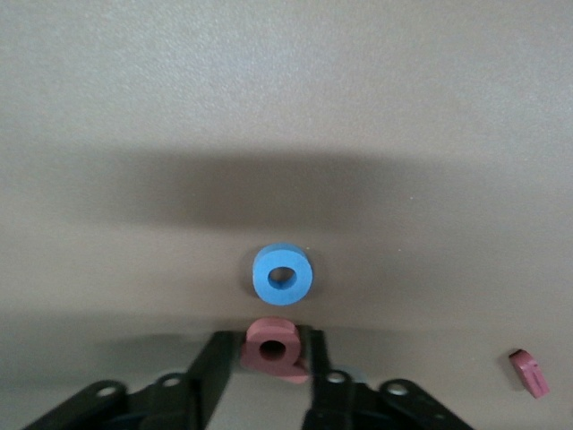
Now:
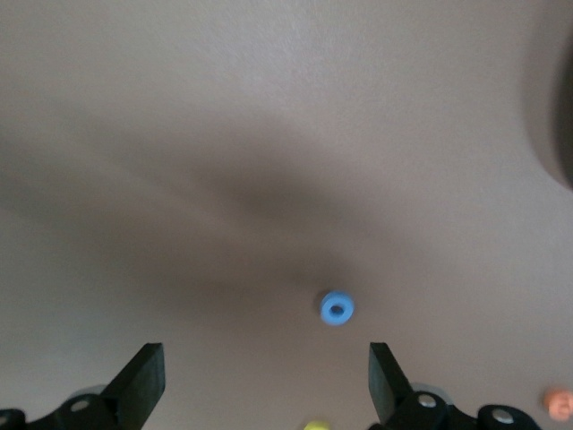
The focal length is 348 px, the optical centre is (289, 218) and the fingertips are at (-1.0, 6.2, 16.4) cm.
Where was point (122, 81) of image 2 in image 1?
out of view
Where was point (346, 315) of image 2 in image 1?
[299, 286]
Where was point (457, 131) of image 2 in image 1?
out of view
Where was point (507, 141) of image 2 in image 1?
out of view
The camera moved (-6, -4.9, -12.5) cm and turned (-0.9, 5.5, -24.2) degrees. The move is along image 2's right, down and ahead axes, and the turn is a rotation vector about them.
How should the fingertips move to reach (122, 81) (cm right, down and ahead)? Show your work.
Match in image 1: out of view, so can't triangulate
Depth by eye ≈ 21.1 cm
Right of the camera = (x − centre x) × depth / focal length = (122 − 289) × 21.1 / 348 = -10.1 cm
Down from the camera = (y − centre y) × depth / focal length = (81 − 218) × 21.1 / 348 = -8.3 cm
From the fingertips = (right, down, depth) − fingertips = (-10.1, -8.3, 21.1) − (-1.0, 6.2, 16.4) = (-9.1, -14.5, 4.7) cm
Between the fingers? no
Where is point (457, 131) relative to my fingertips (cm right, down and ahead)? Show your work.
Match in image 1: out of view, so can't triangulate
Depth by eye ≈ 23.3 cm
Right of the camera = (x − centre x) × depth / focal length = (457 − 289) × 23.3 / 348 = 11.2 cm
Down from the camera = (y − centre y) × depth / focal length = (131 − 218) × 23.3 / 348 = -5.8 cm
From the fingertips = (right, down, depth) − fingertips = (11.2, -5.8, 23.3) − (-1.0, 6.2, 16.4) = (12.2, -12.0, 6.9) cm
Between the fingers? no
